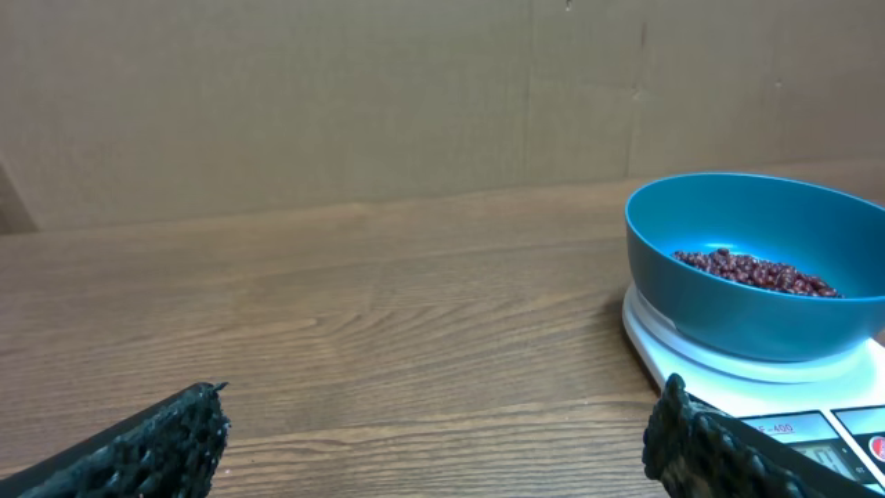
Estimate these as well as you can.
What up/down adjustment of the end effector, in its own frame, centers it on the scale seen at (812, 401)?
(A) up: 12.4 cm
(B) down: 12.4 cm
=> (B) down: 12.4 cm
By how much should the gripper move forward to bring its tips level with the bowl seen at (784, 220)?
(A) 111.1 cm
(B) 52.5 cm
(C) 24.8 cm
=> (C) 24.8 cm
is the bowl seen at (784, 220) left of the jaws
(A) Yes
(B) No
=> (B) No
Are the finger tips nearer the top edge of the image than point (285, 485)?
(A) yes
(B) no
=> (A) yes
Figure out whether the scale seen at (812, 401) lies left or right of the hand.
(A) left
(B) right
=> (B) right
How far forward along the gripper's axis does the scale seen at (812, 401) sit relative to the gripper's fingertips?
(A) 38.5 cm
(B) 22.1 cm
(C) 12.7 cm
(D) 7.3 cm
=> (C) 12.7 cm
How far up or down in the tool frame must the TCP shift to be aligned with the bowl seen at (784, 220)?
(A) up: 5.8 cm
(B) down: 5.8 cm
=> (B) down: 5.8 cm
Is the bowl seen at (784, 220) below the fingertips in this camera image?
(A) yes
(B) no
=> (B) no
